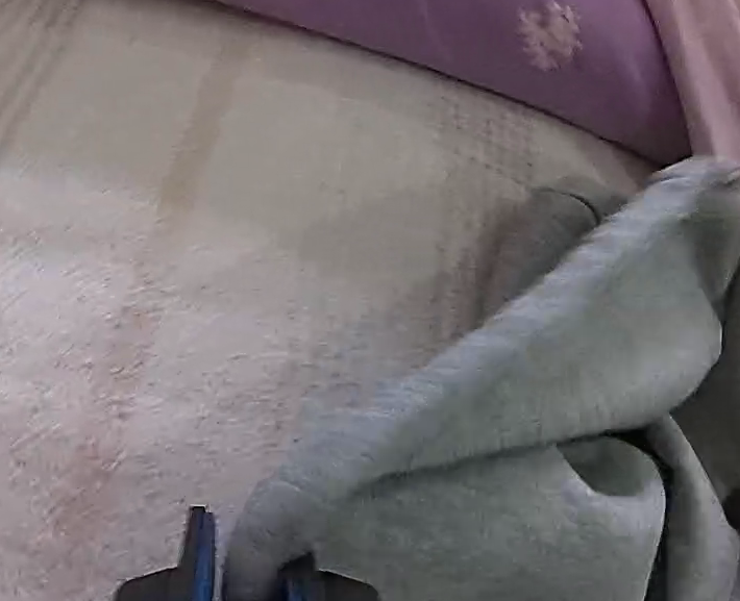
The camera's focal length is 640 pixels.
Of pixel (85, 530) and pixel (87, 54), the one with the larger depth is pixel (87, 54).
Of pixel (282, 264) and pixel (44, 390), the more remote from the camera is pixel (282, 264).
The picture puts pixel (246, 103) at a depth of 25 cm.
The picture puts pixel (165, 208) at a depth of 22 cm.
